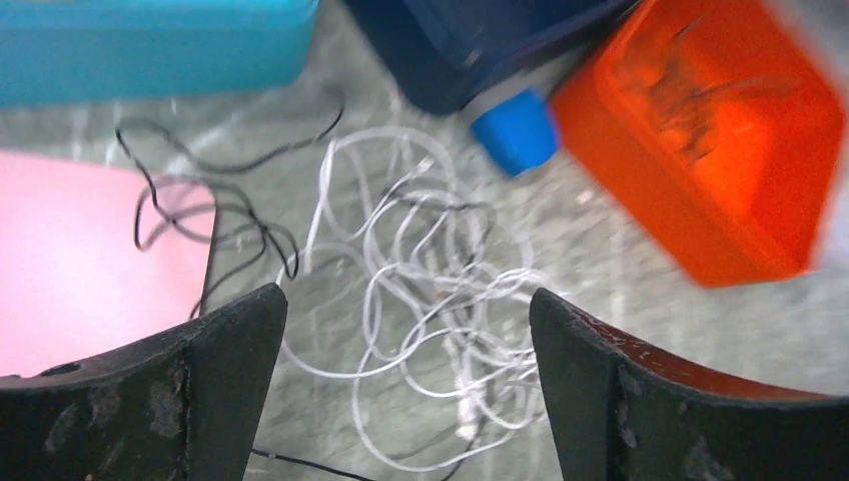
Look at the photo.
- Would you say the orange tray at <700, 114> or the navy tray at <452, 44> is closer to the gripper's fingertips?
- the navy tray
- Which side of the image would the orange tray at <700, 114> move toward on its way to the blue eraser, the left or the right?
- left
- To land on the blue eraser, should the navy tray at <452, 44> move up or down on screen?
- down
